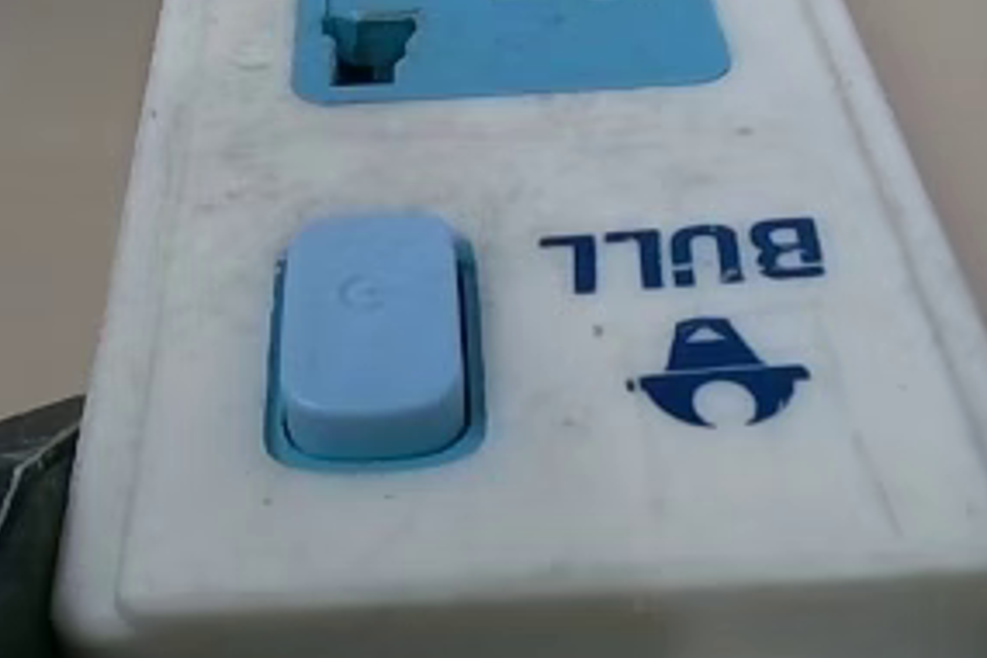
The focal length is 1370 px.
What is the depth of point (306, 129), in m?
0.095
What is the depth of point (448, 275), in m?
0.081
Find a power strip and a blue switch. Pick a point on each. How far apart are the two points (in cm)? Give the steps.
Power strip: pixel (559, 455), depth ~ 7.7 cm
Blue switch: pixel (365, 386), depth ~ 7.5 cm
Gap in the image plane ~ 1.1 cm
Depth gap = 7.7 - 7.5 = 0.2 cm
Distance = sqrt(gap in the image plane**2 + depth gap**2) = sqrt(1.1**2 + 0.2**2) = 1.1 cm
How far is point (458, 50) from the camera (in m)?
0.102
